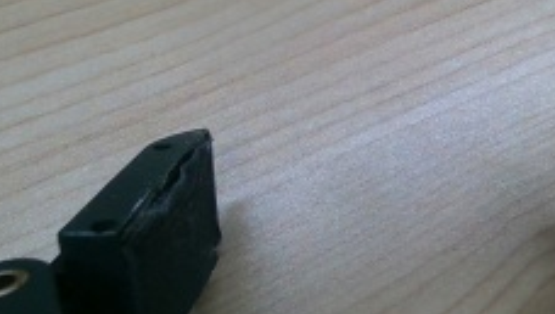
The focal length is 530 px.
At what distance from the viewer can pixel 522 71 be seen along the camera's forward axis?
11.7cm

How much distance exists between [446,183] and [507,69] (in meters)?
0.03

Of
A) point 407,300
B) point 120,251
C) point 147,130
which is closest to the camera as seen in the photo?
point 120,251

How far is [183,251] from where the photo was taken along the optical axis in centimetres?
8.1

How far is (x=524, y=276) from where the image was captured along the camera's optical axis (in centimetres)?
9.7

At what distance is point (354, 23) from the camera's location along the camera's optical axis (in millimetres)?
129

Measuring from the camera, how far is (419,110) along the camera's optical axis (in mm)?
115

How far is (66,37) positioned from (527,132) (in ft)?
0.37

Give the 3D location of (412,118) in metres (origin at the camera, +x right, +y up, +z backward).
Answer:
(0.030, 0.009, -0.115)

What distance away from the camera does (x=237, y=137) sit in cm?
11.7

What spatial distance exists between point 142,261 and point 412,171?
2.39 inches

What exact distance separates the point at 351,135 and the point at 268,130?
18 millimetres

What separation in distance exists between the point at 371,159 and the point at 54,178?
6.7 centimetres

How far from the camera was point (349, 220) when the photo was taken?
106 mm

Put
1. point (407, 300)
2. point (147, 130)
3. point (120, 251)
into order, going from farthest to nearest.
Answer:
1. point (147, 130)
2. point (407, 300)
3. point (120, 251)

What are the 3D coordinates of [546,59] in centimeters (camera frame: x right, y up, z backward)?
(6.4, 2.3, -11.8)

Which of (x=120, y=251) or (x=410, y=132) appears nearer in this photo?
(x=120, y=251)

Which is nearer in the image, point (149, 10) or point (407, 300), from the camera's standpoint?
point (407, 300)

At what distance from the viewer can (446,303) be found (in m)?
0.10

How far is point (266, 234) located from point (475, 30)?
7.1cm

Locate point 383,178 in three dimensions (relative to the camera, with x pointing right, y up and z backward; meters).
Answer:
(0.022, -0.005, -0.109)

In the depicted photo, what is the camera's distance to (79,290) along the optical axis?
2.72 inches
